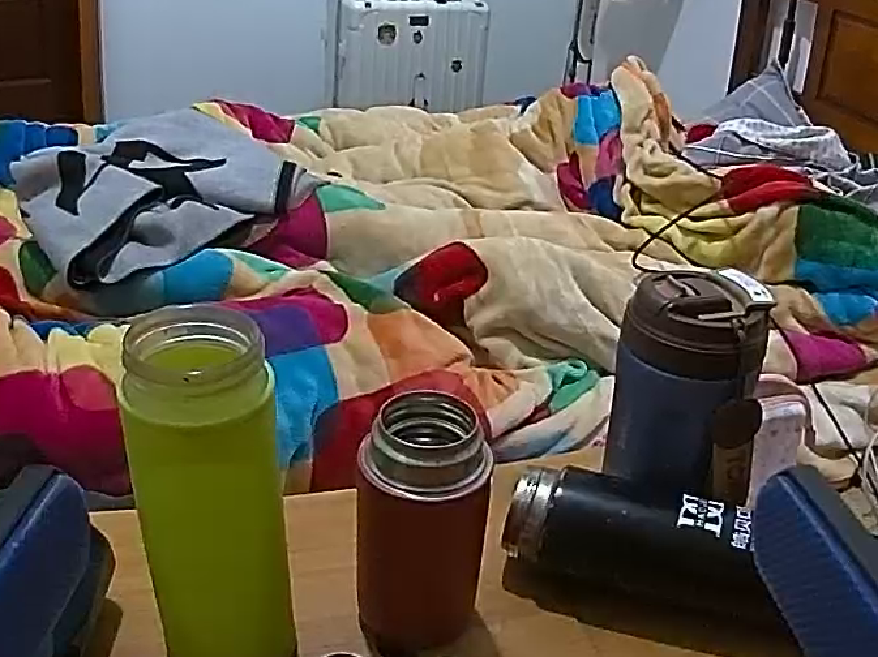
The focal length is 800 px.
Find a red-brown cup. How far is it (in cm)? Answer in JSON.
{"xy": [422, 516], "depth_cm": 32.8}
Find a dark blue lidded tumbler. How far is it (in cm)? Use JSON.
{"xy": [684, 379], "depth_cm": 39.7}
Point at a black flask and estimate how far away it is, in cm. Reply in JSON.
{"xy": [630, 536], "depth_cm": 38.2}
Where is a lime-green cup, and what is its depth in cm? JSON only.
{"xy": [208, 497], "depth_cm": 28.8}
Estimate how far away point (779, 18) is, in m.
1.667
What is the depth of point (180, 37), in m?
2.181
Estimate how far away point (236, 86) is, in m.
2.282
